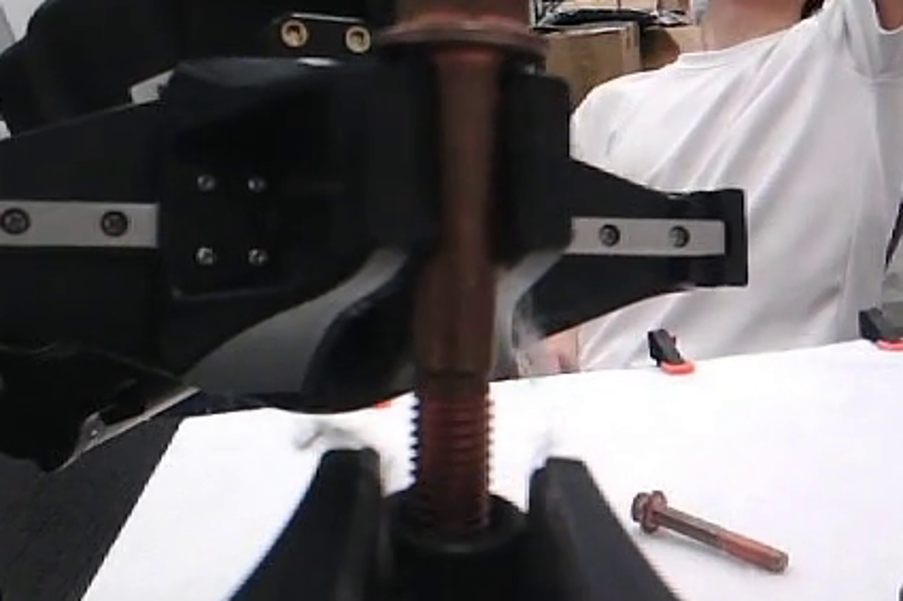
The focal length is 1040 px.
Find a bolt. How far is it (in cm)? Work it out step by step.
Location: (653, 514)
Opposite edges: (634, 503), (776, 572)
Apparent size = √((776 − 634)² + (572 − 503)²) = 158 px
Physical size ≈ 6.9 cm
Distance = focal length × physical size ÷ apparent size = 1040 × 6.9 ÷ 158 = 45.4 cm
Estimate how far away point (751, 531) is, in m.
0.472
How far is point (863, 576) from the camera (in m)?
0.430
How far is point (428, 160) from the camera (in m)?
0.109
